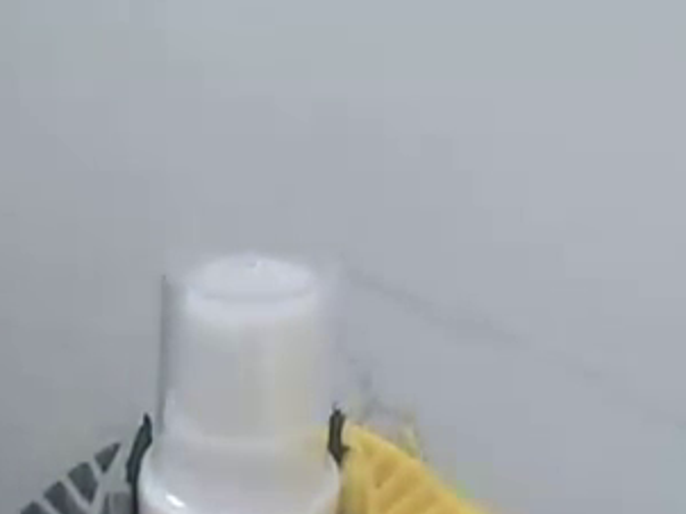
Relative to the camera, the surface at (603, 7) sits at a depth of 44.4 centimetres.
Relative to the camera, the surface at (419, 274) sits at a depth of 50.8 centimetres.
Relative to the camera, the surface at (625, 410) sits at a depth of 44.4 centimetres.
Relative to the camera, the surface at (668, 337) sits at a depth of 43.2 centimetres.
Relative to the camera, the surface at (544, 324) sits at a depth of 46.6 centimetres.
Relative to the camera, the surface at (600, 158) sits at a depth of 44.7 centimetres.
